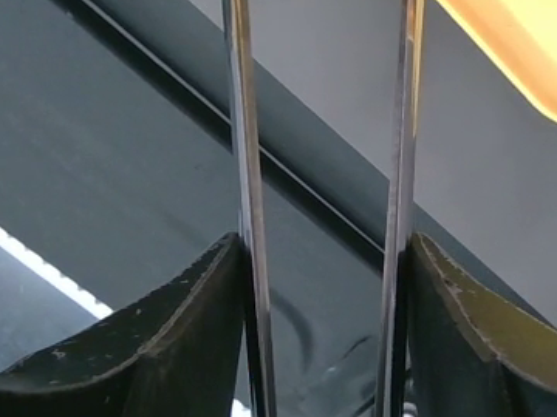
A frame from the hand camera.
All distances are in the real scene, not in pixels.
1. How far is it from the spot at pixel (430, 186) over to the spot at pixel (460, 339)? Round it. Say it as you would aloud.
eighteen centimetres
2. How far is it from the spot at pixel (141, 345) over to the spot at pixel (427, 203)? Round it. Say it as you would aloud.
twenty centimetres
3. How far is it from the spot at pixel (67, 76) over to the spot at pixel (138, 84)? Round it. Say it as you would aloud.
three centimetres
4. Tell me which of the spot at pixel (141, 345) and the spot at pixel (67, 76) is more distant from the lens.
the spot at pixel (67, 76)
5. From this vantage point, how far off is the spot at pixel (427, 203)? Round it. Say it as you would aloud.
twenty-six centimetres
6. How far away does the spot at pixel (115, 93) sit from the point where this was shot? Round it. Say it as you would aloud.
twenty-seven centimetres
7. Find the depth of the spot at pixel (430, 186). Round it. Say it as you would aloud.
twenty-six centimetres
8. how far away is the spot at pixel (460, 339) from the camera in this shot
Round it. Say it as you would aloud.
eight centimetres
